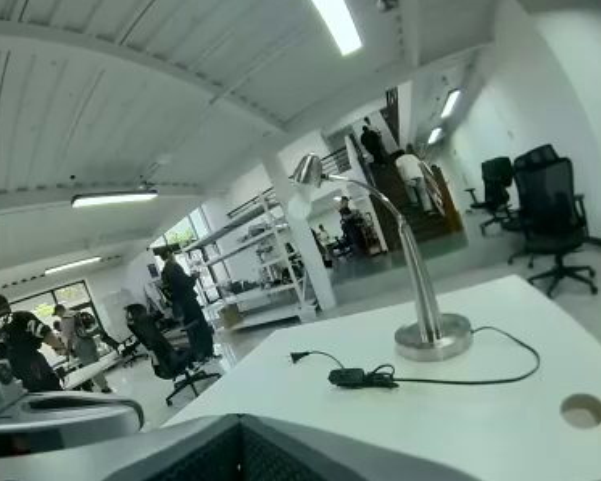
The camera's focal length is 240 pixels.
(1) distance from camera to the spot at pixel (x=140, y=235)?
(A) 0.59 m (B) 2.34 m (C) 4.68 m (D) 1.17 m
Solution: C
(2) distance from camera to the spot at pixel (x=168, y=97)?
(A) 3.95 m (B) 2.11 m
Solution: B
(3) distance from camera to the spot at pixel (x=347, y=95)?
(A) 3.39 m (B) 5.59 m (C) 9.22 m
Solution: A
(4) distance from camera to the spot at pixel (x=250, y=115)?
(A) 2.83 m (B) 1.39 m (C) 5.77 m
Solution: A
(5) distance from camera to the spot at pixel (x=189, y=189)?
(A) 0.97 m (B) 2.01 m (C) 4.17 m
Solution: C
(6) distance from camera to the spot at pixel (x=366, y=353)?
(A) 0.98 m (B) 0.50 m (C) 0.13 m (D) 0.26 m
Solution: B
